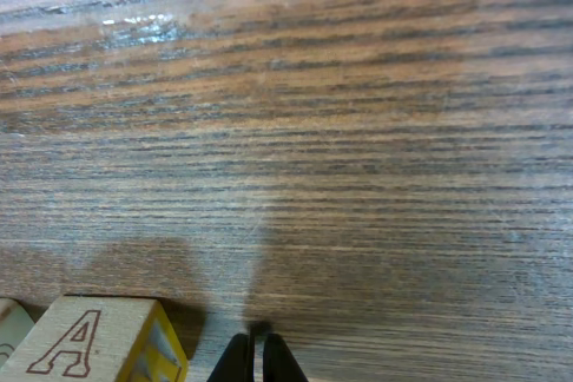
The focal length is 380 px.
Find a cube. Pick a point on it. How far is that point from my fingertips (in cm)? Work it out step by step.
Where the fingertips would meet: at (257, 351), depth ≈ 9.5 cm
Cube: at (94, 369), depth ≈ 8.2 cm
Forward = object depth − fingertip depth = 8.2 − 9.5 = -1.3 cm
Right of the fingertips ≈ -3.5 cm
Down from the fingertips ≈ -0.1 cm
Distance = √(forward² + right² + down²) = √((-1.3)² + (-3.5)² + (-0.1)²) = 3.7 cm
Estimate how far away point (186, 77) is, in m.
0.06
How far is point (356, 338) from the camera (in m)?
0.09
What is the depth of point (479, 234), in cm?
6.9
